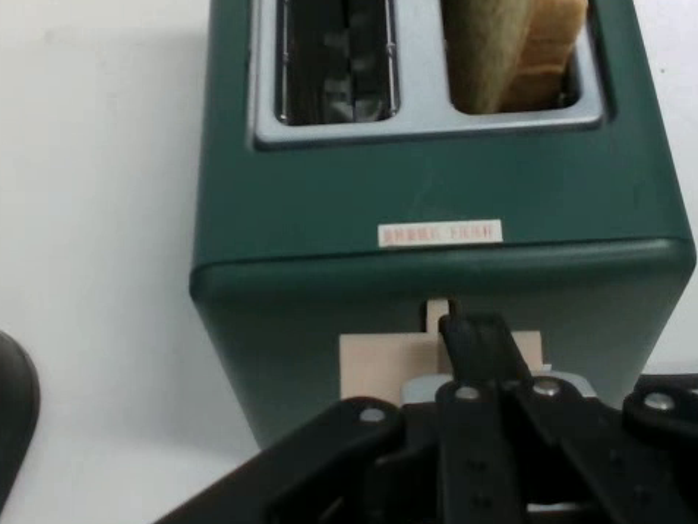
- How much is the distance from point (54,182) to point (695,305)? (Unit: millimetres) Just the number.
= 308
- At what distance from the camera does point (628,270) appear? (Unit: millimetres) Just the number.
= 227
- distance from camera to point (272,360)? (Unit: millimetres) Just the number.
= 259
